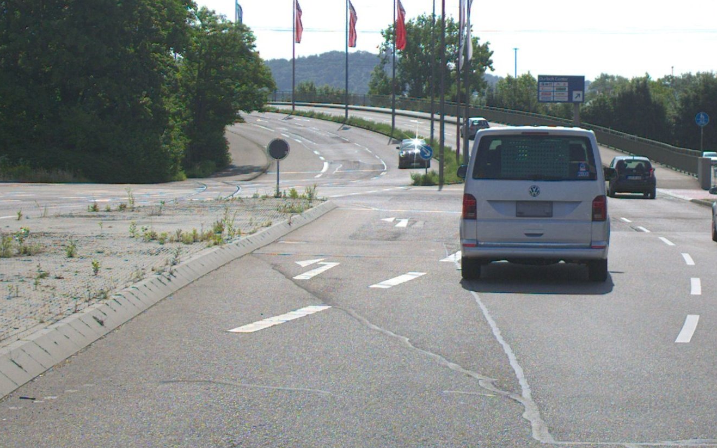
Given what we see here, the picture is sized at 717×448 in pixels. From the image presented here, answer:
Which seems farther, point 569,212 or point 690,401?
point 569,212

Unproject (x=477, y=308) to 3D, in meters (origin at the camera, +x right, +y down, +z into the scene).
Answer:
(1.21, 0.86, 19.05)

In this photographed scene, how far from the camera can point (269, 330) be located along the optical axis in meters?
16.2

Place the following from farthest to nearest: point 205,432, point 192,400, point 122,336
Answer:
1. point 122,336
2. point 192,400
3. point 205,432

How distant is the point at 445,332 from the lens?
16370mm

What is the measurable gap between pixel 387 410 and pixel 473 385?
1512 mm

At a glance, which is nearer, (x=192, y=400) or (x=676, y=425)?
(x=676, y=425)

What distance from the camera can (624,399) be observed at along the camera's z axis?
467 inches

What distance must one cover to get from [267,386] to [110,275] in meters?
8.24

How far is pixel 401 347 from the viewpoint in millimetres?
14972

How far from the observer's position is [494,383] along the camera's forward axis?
1258cm

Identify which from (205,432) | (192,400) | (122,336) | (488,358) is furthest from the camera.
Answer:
(122,336)

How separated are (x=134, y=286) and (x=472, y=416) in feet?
26.3

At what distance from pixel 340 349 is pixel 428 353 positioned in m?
0.69

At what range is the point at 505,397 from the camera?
11839 millimetres

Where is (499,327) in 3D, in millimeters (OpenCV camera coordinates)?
(1281, 935, 16957)

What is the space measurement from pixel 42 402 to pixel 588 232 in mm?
11816

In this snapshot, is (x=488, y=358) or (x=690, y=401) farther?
(x=488, y=358)

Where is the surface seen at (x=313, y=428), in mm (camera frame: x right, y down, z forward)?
(-250, 1140, 10516)

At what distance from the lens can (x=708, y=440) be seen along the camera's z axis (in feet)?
33.4

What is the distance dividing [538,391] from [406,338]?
362 cm

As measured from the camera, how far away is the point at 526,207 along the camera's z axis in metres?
22.2

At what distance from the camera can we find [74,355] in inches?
530
